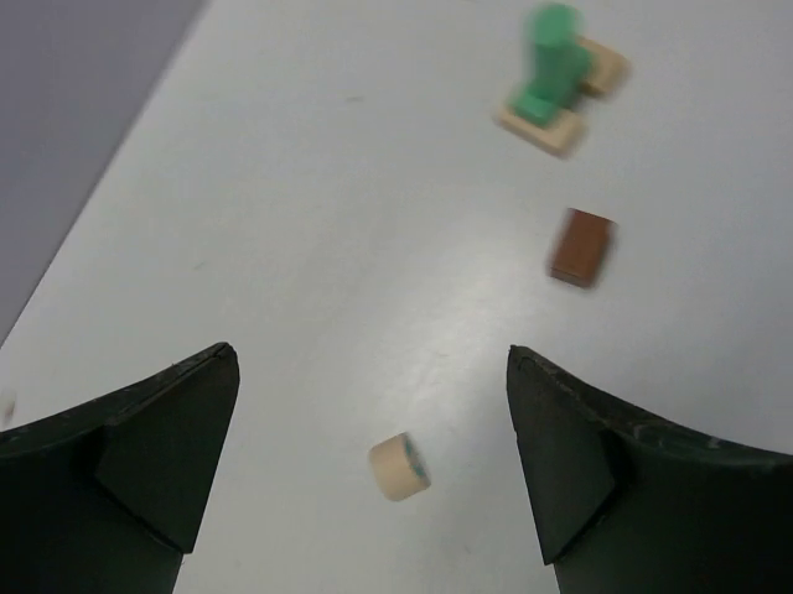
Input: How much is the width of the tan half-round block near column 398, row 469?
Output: Approximately 36 millimeters.
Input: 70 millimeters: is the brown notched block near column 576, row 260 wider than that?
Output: No
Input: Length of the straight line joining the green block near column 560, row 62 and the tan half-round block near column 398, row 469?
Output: Approximately 299 millimeters.
